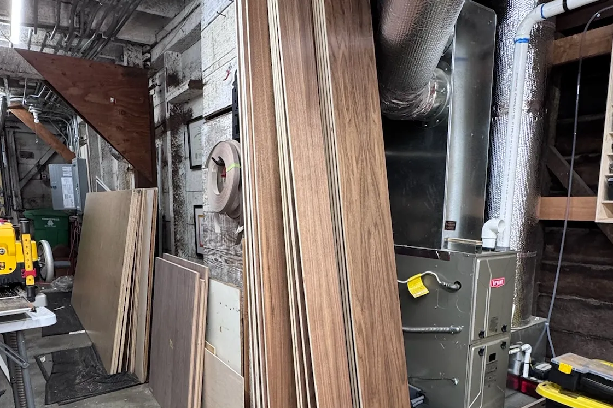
the rubber floor mat seen at (x=82, y=376) depth (from camera):
2.99 meters
